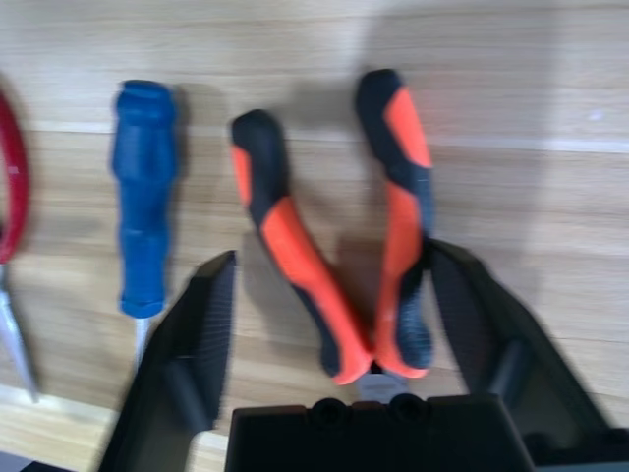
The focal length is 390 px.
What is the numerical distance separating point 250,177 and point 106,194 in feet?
0.223

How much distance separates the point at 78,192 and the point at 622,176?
18.7cm

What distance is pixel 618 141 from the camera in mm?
103

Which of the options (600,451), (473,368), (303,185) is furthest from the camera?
(303,185)

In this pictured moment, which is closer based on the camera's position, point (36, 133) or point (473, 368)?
point (473, 368)

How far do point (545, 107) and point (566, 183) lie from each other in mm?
23

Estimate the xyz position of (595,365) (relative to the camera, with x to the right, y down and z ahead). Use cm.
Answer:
(9.7, 4.4, 12.9)

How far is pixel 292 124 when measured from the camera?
0.122 meters

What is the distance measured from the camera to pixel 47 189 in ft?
0.518

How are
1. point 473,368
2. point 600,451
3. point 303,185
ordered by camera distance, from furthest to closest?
point 303,185
point 473,368
point 600,451

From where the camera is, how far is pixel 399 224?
118 mm

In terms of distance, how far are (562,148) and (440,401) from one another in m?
0.082

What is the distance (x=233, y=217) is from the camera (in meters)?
0.142

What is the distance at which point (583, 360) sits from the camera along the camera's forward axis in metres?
0.130

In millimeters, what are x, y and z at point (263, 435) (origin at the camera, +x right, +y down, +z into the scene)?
(-7, 32, 62)

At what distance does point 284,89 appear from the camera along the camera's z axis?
0.389 feet

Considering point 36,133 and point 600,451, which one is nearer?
point 600,451

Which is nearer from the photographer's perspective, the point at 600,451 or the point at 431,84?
the point at 600,451

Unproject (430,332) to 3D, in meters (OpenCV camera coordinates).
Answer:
(0.045, 0.036, 0.144)

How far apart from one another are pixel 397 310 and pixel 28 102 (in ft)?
0.506

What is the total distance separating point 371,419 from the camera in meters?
0.063

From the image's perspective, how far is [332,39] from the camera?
110 mm

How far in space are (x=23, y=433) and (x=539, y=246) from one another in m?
0.272
